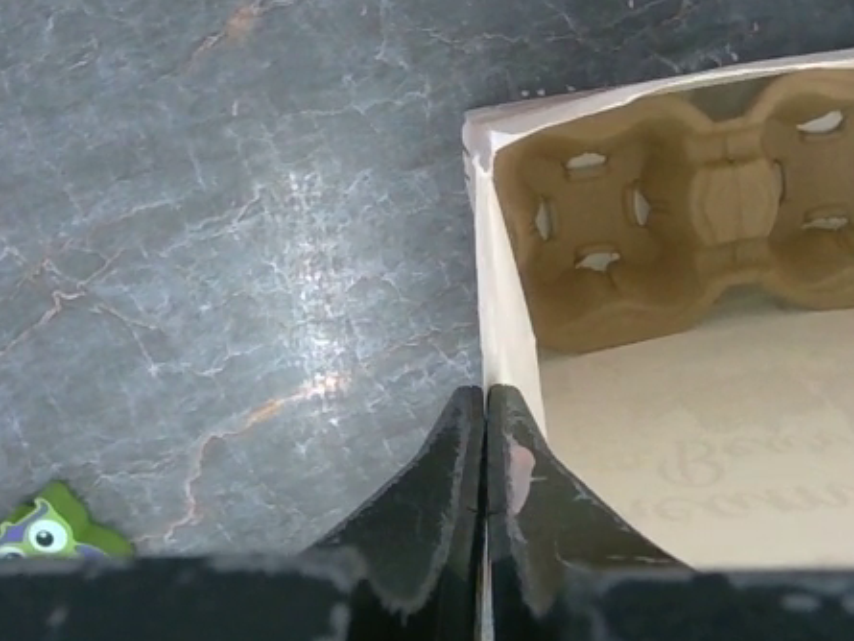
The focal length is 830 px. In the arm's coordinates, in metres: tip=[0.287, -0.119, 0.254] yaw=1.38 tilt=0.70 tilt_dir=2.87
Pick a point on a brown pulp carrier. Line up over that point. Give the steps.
Brown pulp carrier: at (745, 206)
Spot straight below the gripper: (458, 246)
Offset right in the picture ≈ 0.109 m
Offset up in the picture ≈ 0.023 m
Picture right, in the arm's axes = (cos(yaw), sin(yaw)) = (cos(1.38), sin(1.38)) = (0.190, 0.982)
Picture up, in the arm's axes = (-sin(yaw), cos(yaw)) = (-0.982, 0.190)
Move = offset right * picture right + offset up * picture up = 0.109 * (0.190, 0.982) + 0.023 * (-0.982, 0.190) = (-0.002, 0.111) m
New position = tip + move = (0.287, -0.119) + (-0.002, 0.111) = (0.285, -0.008) m
Length of the move = sqrt((-0.002)^2 + 0.111^2) = 0.111 m
Already lined up (within 0.02 m)? 0.111 >= 0.02, so no
